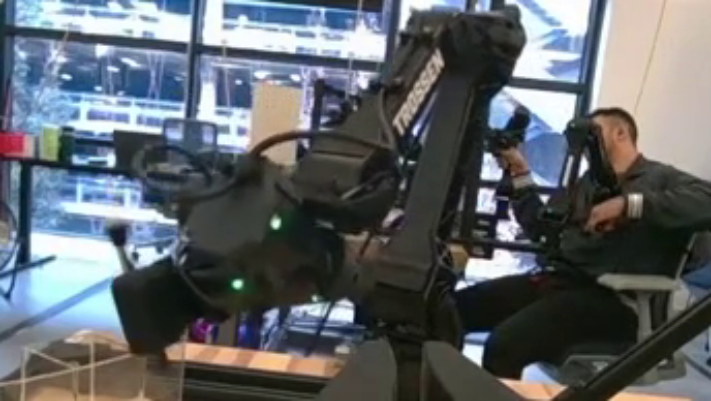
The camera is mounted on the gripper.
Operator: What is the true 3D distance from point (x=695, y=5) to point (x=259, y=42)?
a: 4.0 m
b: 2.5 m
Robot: b
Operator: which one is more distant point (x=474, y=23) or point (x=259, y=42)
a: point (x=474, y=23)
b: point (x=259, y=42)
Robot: b
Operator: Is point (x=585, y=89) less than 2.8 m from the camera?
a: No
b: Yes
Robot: a
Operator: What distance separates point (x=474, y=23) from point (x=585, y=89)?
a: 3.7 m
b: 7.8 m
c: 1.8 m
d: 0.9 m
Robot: a
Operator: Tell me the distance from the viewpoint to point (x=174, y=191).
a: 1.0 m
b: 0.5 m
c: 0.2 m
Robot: b
